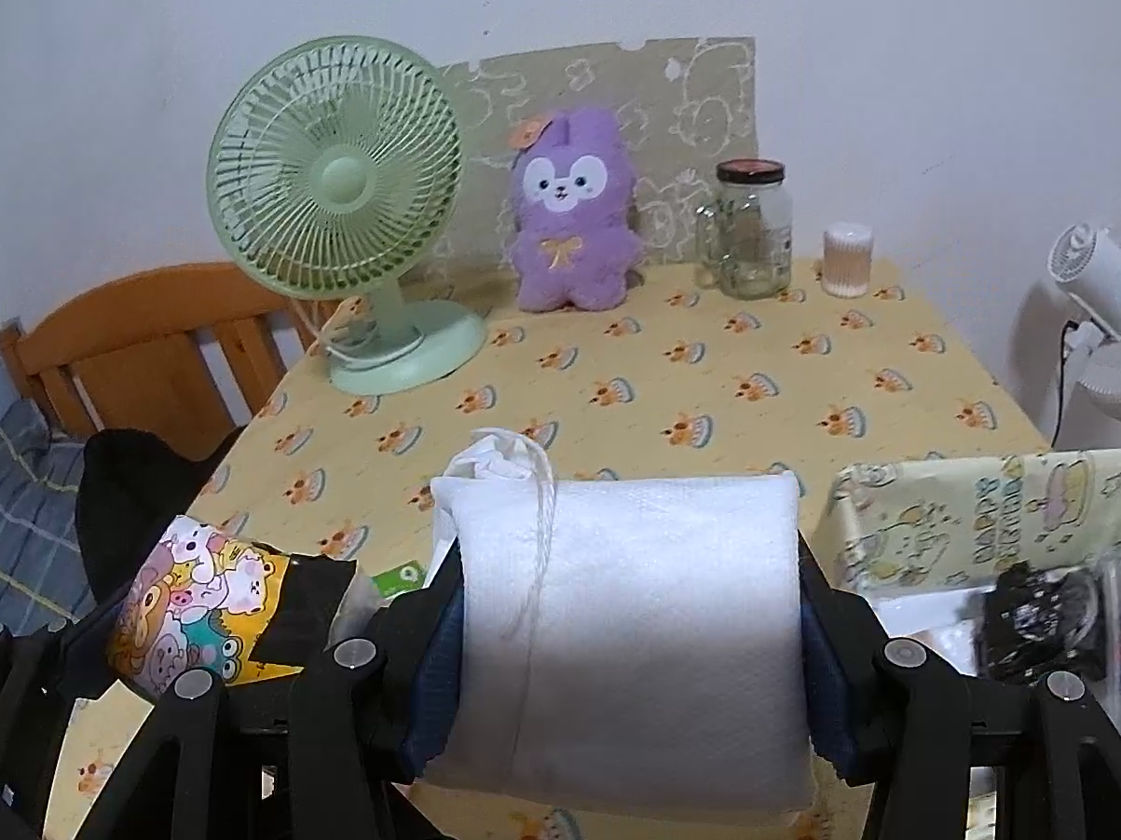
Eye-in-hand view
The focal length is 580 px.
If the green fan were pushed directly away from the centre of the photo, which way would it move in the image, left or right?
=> left
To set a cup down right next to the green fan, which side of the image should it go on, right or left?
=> left
